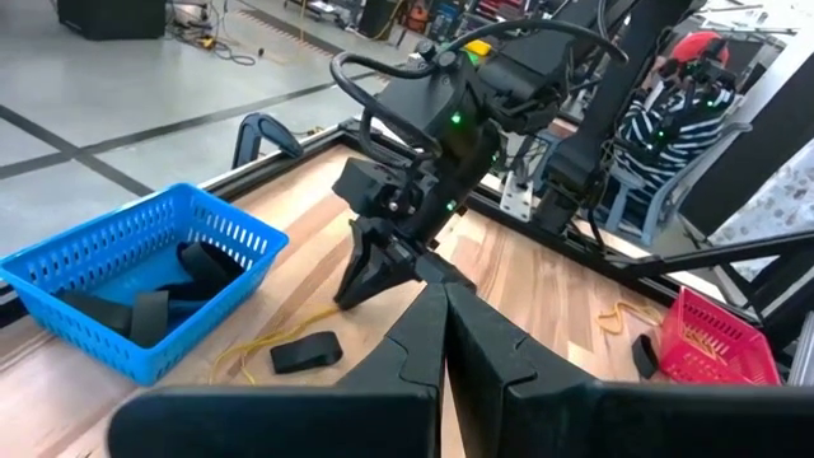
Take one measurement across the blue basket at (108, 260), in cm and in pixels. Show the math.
Actual span ≈ 14.7 cm
Opposite edges: (62, 336), (213, 197)
Span in pixels = √((213 − 62)² + (336 − 197)²) = 205 px
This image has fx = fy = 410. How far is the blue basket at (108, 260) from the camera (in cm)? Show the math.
Depth = focal length × actual span / span in pixels = 410 × 14.7 / 205 = 29.4 cm
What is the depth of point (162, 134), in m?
2.153
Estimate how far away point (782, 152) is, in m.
3.124
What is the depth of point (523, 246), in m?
0.621
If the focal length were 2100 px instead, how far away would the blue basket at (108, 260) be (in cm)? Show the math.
Depth = focal length × actual span / span in pixels = 2100 × 14.7 / 205 = 150.6 cm
